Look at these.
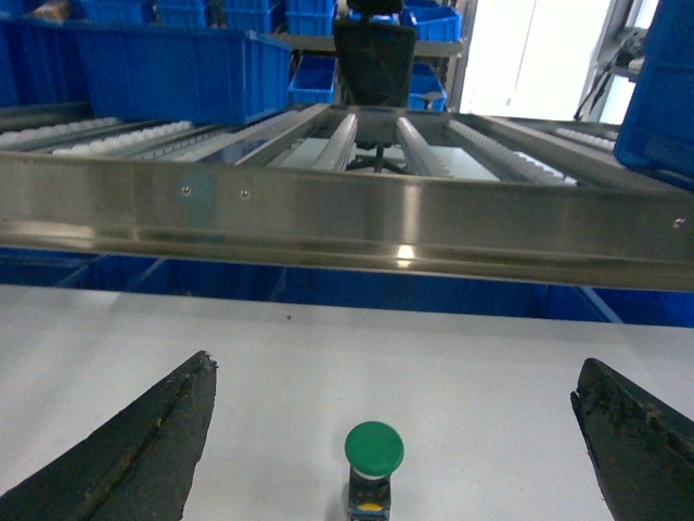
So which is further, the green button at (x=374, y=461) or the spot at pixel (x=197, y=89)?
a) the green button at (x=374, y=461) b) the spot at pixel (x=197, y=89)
b)
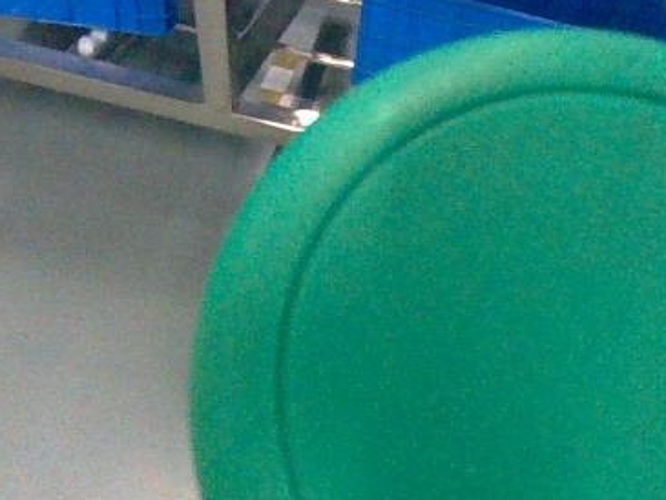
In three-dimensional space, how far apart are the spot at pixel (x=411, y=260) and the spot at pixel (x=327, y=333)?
11 millimetres.
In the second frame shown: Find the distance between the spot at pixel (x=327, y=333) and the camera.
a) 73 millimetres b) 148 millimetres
a)
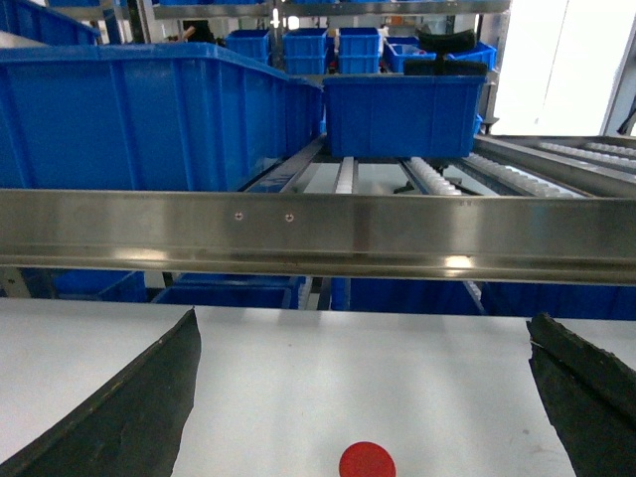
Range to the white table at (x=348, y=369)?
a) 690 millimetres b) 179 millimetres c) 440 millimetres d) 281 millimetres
c)
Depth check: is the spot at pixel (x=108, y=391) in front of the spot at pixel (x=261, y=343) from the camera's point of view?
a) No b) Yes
b)
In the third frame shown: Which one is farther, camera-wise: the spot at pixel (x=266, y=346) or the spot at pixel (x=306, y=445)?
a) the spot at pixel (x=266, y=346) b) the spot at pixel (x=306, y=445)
a)
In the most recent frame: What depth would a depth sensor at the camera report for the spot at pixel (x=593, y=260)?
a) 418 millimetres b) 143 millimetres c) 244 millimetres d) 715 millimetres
a)
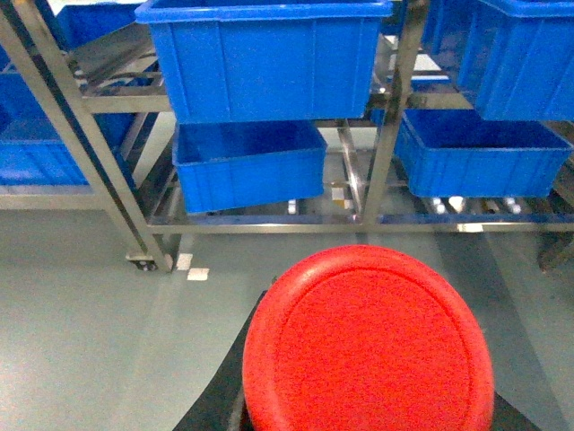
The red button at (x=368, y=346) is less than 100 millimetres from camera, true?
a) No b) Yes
b)
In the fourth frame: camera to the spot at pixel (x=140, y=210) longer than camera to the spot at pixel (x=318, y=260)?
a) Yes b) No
a)
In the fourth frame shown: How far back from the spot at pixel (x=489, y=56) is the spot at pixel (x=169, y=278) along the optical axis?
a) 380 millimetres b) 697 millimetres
b)
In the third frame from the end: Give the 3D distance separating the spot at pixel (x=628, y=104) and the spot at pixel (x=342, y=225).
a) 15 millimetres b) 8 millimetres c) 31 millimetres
c)
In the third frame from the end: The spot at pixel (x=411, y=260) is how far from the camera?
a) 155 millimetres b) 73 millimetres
b)
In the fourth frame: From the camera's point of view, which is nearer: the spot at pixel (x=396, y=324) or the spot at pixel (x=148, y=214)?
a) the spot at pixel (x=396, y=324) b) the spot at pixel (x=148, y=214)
a)
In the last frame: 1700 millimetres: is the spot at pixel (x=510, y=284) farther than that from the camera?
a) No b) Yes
a)
